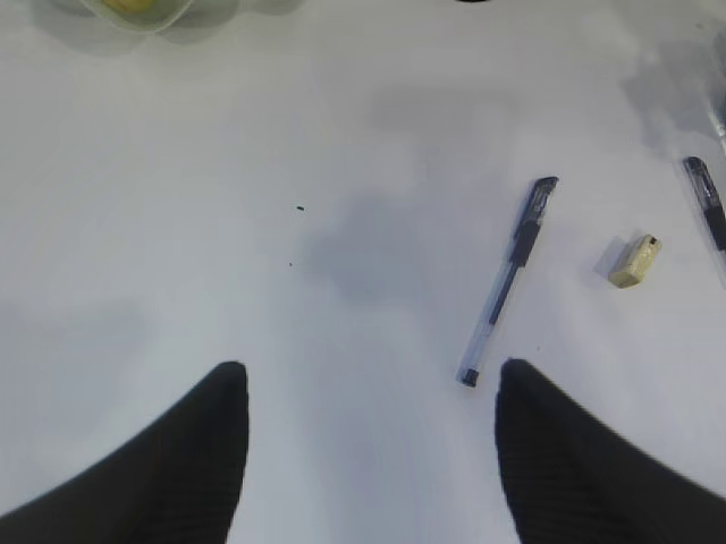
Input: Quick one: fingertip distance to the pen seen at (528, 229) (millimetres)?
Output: The gap is 262 millimetres.
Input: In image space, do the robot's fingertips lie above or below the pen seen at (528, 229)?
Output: The robot's fingertips appear below the pen seen at (528, 229) in the shot.
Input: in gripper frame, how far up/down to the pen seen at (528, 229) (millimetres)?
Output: It's 41 millimetres down in the gripper's frame.
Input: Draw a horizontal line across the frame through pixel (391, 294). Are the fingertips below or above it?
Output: The fingertips appear below pixel (391, 294) in the frame.
